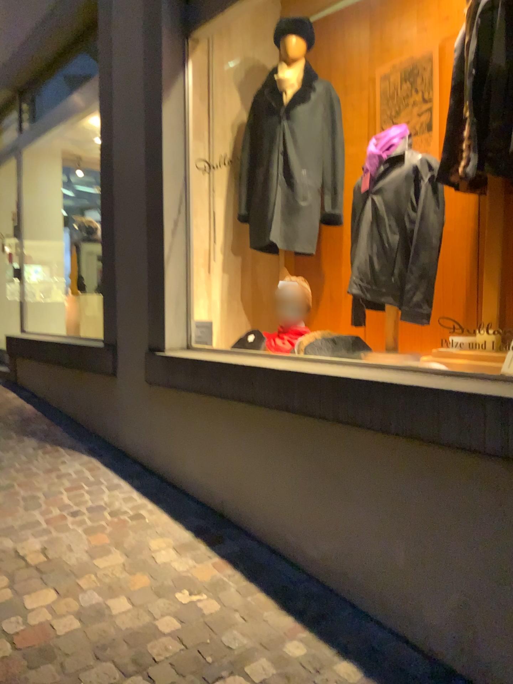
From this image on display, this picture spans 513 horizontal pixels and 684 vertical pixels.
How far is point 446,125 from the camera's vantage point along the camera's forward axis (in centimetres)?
246

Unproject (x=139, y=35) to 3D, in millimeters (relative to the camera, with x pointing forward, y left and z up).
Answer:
(3344, 690, 1775)

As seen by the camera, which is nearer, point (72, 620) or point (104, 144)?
point (72, 620)

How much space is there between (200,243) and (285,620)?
201cm

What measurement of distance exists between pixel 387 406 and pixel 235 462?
0.97 meters

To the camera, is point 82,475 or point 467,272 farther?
point 82,475

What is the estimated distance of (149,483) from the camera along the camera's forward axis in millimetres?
3047

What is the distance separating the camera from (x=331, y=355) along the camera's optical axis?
7.80 ft

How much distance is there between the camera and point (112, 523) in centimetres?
263

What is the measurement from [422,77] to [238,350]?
1633 millimetres

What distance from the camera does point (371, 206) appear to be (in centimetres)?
242

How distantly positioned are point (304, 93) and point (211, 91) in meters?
0.56

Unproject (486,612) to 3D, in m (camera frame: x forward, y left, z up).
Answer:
(1.67, -0.68, -0.82)

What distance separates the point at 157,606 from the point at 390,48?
2.90 meters

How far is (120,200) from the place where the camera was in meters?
3.32

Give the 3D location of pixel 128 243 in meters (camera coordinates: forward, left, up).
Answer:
(3.32, 0.75, 0.54)

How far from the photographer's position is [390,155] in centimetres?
255

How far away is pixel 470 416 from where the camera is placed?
5.50 ft

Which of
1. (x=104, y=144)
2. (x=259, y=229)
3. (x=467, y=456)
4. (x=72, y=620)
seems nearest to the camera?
(x=467, y=456)

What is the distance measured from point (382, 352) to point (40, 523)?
5.97ft

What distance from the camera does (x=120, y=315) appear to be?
341cm

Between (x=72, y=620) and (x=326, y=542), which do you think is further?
(x=326, y=542)

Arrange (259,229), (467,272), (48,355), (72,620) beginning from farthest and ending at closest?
(48,355)
(259,229)
(467,272)
(72,620)
